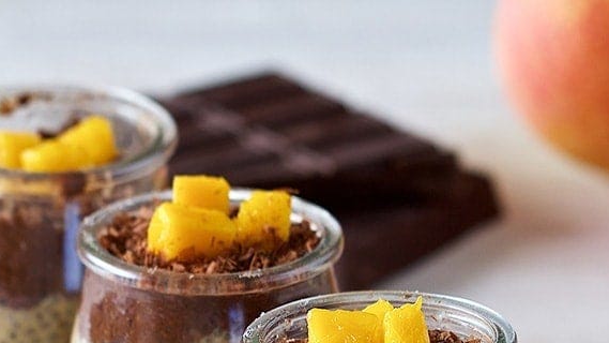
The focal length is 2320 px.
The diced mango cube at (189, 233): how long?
2.0cm
